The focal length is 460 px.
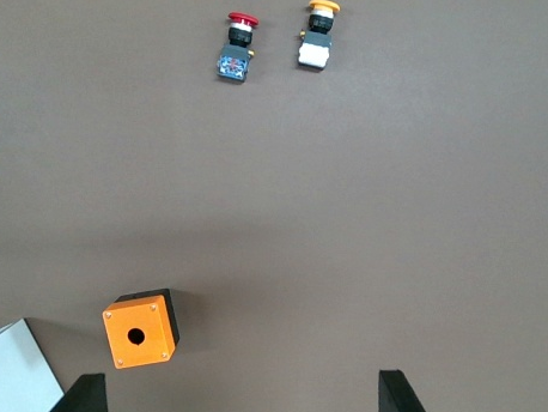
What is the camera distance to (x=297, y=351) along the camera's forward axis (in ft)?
2.122

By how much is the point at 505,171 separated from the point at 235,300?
0.400m

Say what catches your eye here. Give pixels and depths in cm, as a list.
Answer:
- orange-capped button [314, 31]: 56.8 cm
- orange box [140, 331]: 59.2 cm
- red-capped button [236, 47]: 56.7 cm

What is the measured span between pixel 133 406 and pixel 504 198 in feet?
1.946

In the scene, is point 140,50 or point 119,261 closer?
point 140,50

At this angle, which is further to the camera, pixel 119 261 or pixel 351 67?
pixel 119 261

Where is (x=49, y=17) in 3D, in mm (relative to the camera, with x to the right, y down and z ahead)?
(-287, -241, 590)

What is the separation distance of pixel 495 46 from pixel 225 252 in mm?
440

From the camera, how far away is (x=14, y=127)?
610 mm

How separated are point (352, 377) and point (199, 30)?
51.3 centimetres

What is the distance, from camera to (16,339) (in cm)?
60.5

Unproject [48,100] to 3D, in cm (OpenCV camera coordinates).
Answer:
(-29.6, -13.9, 60.4)

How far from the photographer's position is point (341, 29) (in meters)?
0.587

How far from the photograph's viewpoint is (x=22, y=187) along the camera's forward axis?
0.620 metres

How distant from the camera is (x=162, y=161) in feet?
2.011

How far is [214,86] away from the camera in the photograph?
1.964 ft

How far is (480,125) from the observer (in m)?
0.601
